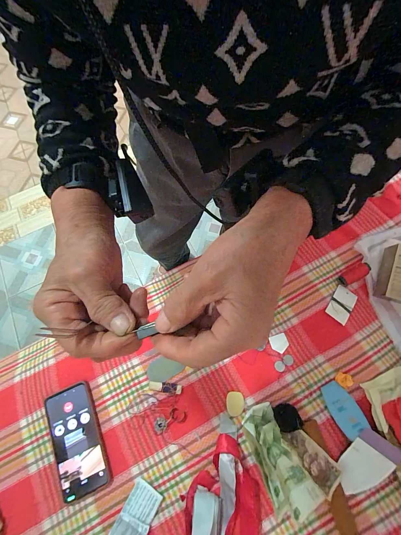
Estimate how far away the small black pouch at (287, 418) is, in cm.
40.4
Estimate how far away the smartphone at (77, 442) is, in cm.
40.7
